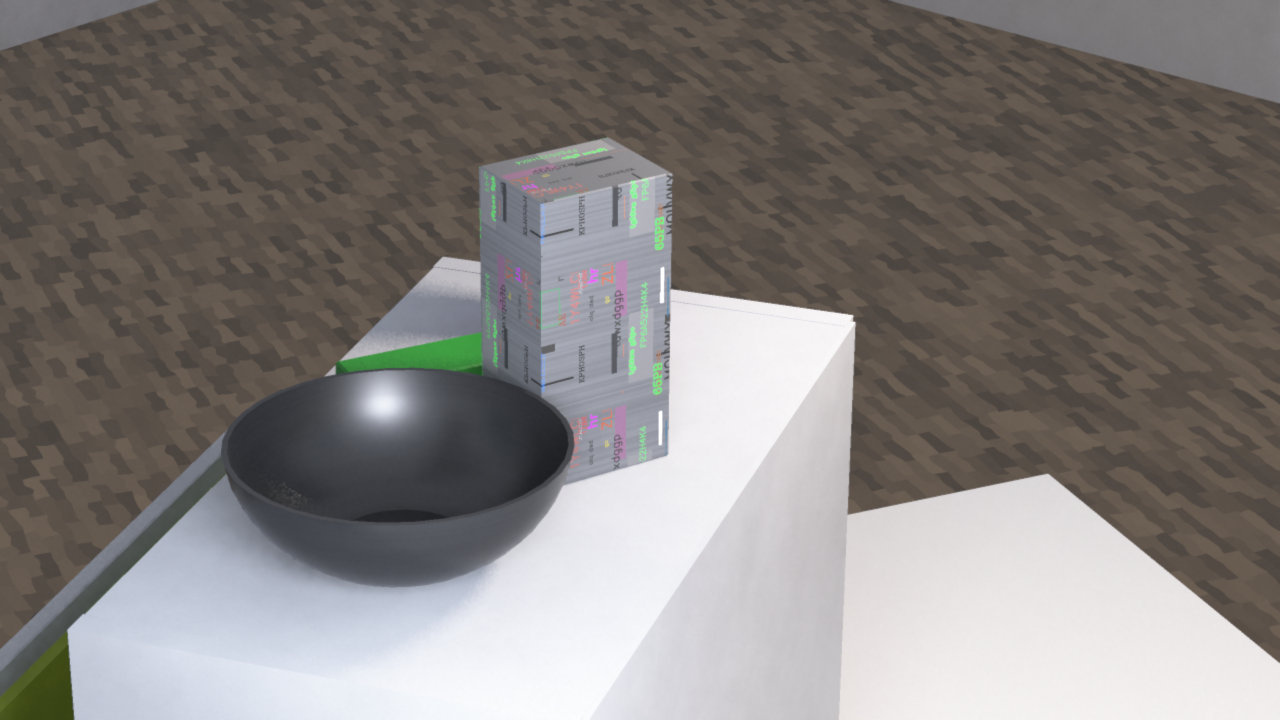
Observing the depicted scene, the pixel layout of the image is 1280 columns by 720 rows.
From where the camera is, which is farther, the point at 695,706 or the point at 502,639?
the point at 695,706

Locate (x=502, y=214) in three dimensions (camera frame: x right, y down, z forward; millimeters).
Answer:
(-71, -75, 1637)

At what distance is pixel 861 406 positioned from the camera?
4274mm

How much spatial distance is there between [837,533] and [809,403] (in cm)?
14.4

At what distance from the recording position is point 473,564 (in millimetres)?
1547

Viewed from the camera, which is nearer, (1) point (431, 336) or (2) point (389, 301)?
(1) point (431, 336)

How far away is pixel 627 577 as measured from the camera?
1587 millimetres

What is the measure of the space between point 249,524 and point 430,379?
0.12 meters

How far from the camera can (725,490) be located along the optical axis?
5.492ft

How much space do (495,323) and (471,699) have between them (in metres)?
0.26

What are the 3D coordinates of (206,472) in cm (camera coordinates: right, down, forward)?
(-26.9, 7.0, 196.3)

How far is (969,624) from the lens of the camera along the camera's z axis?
242.1cm

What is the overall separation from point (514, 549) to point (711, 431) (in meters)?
0.17

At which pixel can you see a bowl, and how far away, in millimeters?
(398, 472), 1659 millimeters

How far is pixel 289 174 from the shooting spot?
502.3 cm

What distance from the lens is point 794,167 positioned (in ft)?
16.63

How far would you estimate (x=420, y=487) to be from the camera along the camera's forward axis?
1654mm

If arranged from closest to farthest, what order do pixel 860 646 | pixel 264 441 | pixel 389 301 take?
pixel 264 441 < pixel 860 646 < pixel 389 301
